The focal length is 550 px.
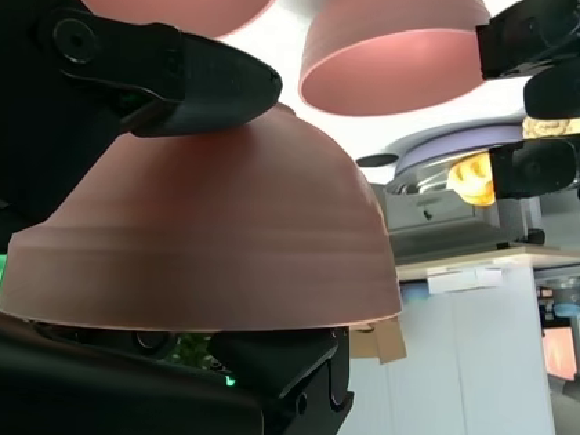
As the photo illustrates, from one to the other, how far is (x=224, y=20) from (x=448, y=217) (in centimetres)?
164.7

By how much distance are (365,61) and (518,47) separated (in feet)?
0.426

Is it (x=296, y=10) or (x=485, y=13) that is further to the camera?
(x=296, y=10)

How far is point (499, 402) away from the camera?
192.4cm

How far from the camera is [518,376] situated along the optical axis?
188.3 cm

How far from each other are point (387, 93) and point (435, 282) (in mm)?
1669

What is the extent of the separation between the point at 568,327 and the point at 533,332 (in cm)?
35.3

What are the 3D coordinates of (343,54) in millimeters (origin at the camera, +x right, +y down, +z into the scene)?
(34, -104, 357)

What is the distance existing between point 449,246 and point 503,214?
0.633ft

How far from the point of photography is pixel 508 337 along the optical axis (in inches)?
74.95

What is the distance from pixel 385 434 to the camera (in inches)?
87.64

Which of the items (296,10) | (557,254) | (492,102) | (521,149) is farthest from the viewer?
(557,254)

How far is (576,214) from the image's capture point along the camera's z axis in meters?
1.737

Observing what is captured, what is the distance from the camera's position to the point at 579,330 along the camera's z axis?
200.5 cm

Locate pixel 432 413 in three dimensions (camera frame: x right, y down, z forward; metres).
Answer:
(0.559, 0.768, 2.091)

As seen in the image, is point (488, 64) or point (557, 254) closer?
point (488, 64)

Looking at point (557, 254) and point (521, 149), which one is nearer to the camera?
point (521, 149)

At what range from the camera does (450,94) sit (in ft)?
1.150

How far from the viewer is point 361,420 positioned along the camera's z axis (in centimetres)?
230.4

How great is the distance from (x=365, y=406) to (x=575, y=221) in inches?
44.58

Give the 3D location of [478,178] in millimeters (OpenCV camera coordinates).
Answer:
(215, -43, 632)

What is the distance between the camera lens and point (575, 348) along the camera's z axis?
2.022 metres

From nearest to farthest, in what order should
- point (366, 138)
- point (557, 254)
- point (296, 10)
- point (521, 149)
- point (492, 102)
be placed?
point (521, 149) < point (296, 10) < point (492, 102) < point (366, 138) < point (557, 254)
